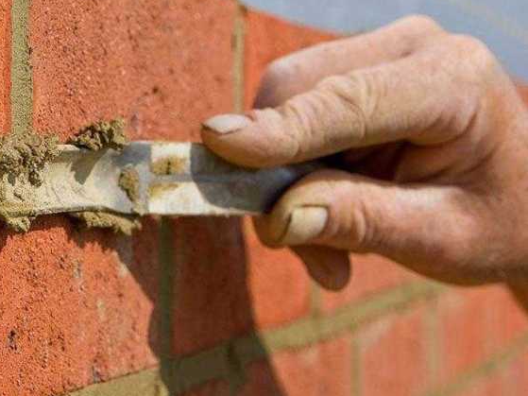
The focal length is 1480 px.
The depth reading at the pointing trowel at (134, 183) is 512 mm.
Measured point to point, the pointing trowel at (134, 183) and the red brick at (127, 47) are 53 mm apart.
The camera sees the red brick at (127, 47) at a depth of 530 mm.
